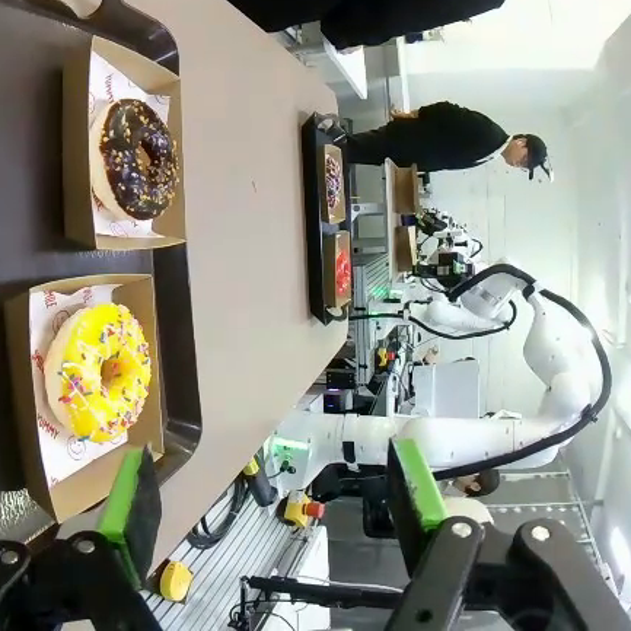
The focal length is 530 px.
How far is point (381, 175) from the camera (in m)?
2.791
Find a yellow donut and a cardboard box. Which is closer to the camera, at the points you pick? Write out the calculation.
Yellow donut: pixel (96, 369), depth ≈ 32.4 cm
Cardboard box: pixel (332, 214), depth ≈ 96.8 cm
Compare the depths: 32.4 < 96.8
Closer to the camera: yellow donut
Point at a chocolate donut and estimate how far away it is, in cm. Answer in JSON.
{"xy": [131, 158], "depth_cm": 35.4}
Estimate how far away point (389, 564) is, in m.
3.974
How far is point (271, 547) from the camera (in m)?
1.152
